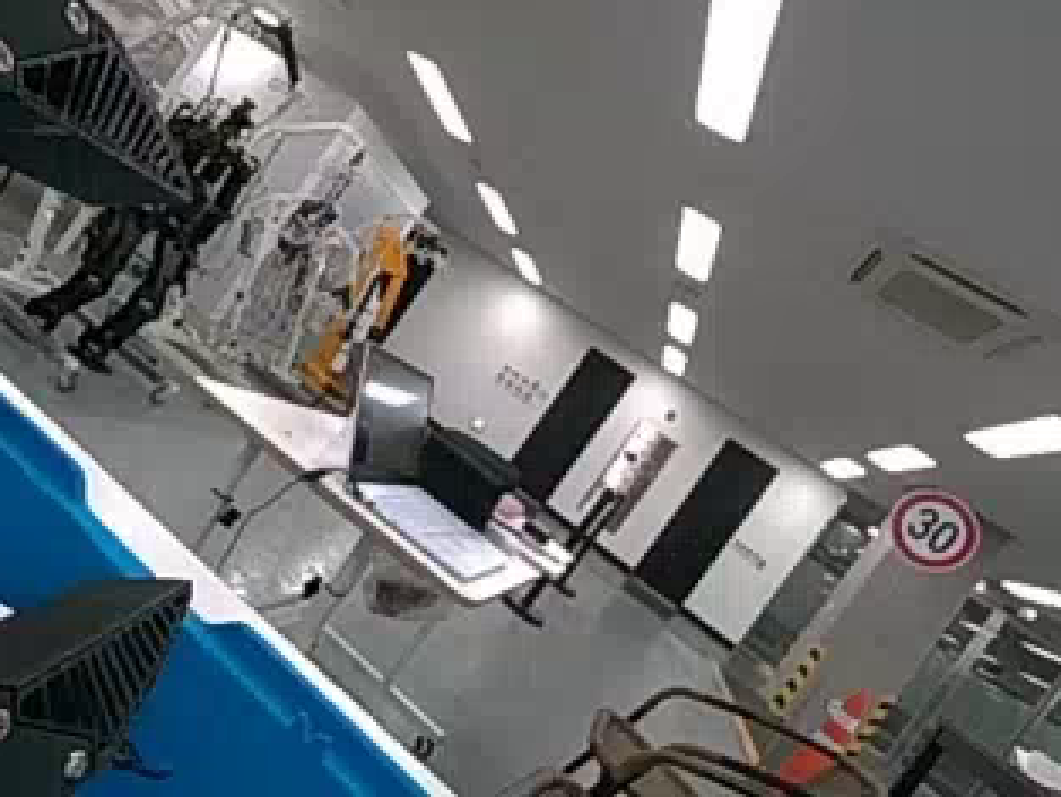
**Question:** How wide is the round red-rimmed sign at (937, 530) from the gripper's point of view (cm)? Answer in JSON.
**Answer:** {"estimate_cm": 49.9}

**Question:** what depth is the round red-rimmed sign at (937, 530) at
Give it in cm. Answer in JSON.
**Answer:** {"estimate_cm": 416.5}

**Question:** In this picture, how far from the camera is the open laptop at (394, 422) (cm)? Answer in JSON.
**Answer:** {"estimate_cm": 132.8}

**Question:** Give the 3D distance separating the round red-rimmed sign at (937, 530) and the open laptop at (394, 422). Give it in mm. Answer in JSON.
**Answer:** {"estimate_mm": 4104}

